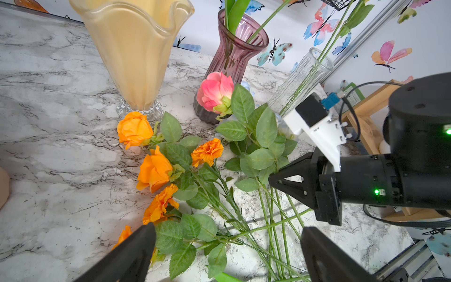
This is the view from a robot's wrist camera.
### If the orange marigold located at <209, 151> and the orange rose located at <135, 131> traded places in a tray, with the orange marigold located at <209, 151> moving to where the orange rose located at <135, 131> is, which way in the image would the orange marigold located at <209, 151> move, left or right?
left

### If you spun the picture half a turn, which of the orange marigold located at <209, 151> or the purple vase located at <235, 52> would sit higher in the frame?
the orange marigold

### Which of the orange marigold located at <209, 151> or the purple vase located at <235, 52> sits with a smaller gap to the image's upper border?
the purple vase

### Would a gripper moving from the orange rose located at <135, 131> to the purple vase located at <235, 52> need to go leftward in the frame?
no

### Does the purple vase located at <235, 52> sit sideways between the creamy yellow vase located at <134, 28> and the image's left edge?
no

### Should someone push the creamy yellow vase located at <134, 28> rightward, as the camera sees it, to bring it within the gripper's reach?
yes

